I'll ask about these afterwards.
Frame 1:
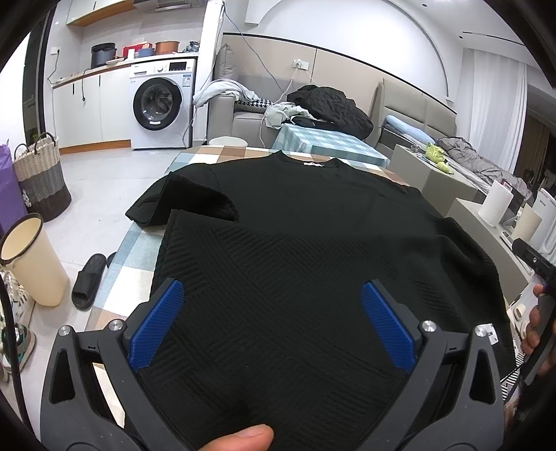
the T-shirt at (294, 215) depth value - 1.4 ft
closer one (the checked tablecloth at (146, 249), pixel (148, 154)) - The checked tablecloth at (146, 249)
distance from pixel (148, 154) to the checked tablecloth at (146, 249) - 7.7 ft
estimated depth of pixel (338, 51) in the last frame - 7.6 ft
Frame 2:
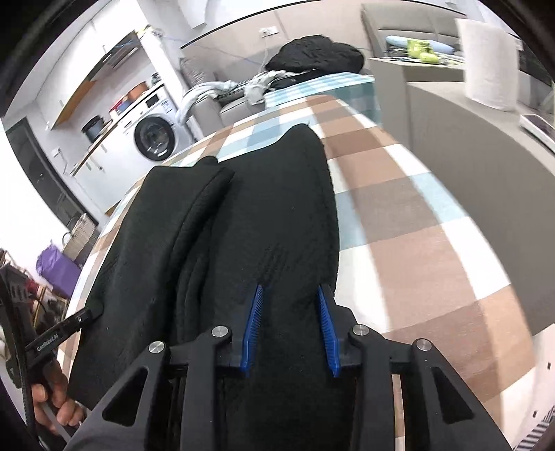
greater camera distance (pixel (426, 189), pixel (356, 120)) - Pixel (356, 120)
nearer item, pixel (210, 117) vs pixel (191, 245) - Pixel (191, 245)
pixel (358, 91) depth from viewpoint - 3.0 ft
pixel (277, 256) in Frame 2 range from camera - 0.6 ft
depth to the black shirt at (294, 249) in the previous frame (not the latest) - 1.1 ft
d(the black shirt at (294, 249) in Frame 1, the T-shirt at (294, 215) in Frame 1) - 0.4 ft
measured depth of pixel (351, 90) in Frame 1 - 8.7 ft
